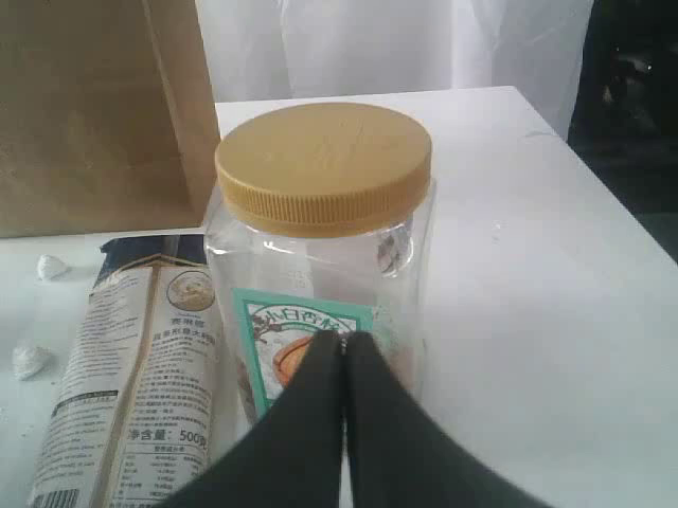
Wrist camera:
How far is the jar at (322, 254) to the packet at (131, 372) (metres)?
0.157 metres
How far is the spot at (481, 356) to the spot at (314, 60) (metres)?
0.551 metres
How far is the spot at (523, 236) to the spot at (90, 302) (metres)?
0.324 metres
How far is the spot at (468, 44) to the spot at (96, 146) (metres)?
0.511 metres
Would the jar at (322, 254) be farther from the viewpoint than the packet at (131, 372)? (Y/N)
N
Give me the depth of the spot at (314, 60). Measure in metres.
0.753 metres
